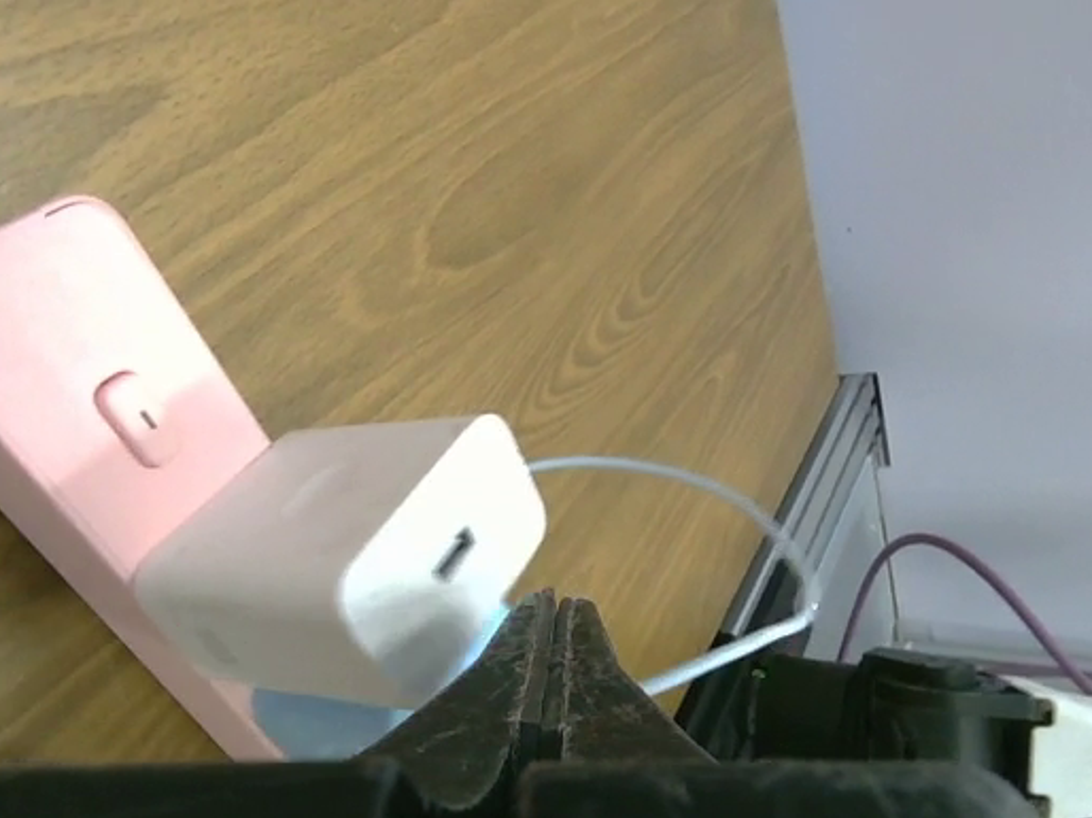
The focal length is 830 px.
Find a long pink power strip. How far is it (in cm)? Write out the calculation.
Pixel: (62, 375)
Endpoints: (12, 519), (203, 341)
Apparent size = √((203 − 12)² + (519 − 341)²) = 261 px
Physical size ≈ 4.9 cm
Distance from the camera = focal length × physical size / apparent size = 830 × 4.9 / 261 = 15.6 cm
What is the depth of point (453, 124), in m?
0.27
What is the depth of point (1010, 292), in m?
0.58
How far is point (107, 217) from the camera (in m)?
0.15
